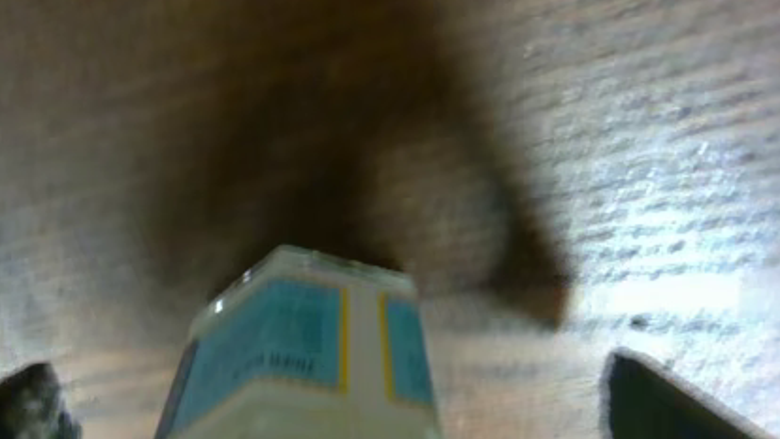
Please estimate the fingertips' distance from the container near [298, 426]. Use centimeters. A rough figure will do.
approximately 3 centimetres
